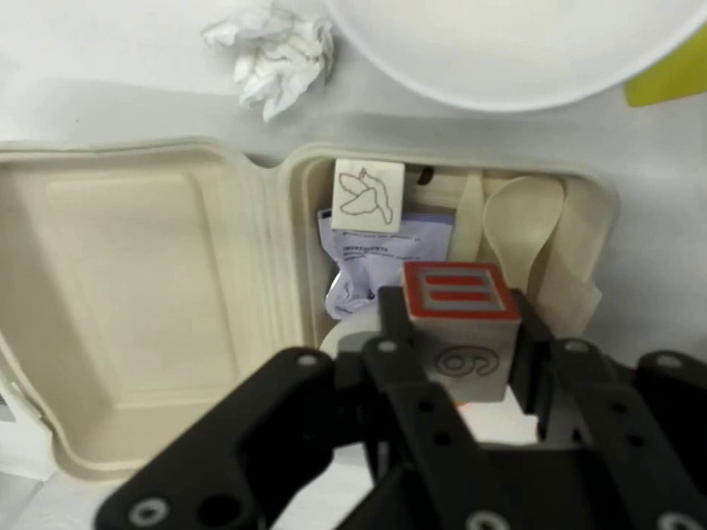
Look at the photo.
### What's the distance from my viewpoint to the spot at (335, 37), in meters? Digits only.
0.230

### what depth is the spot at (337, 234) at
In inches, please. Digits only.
10.4

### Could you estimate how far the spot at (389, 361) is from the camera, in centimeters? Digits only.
12.1

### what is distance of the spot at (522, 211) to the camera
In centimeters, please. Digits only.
25.2

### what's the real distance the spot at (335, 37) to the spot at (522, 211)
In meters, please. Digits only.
0.114

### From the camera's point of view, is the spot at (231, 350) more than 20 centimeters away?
Yep.

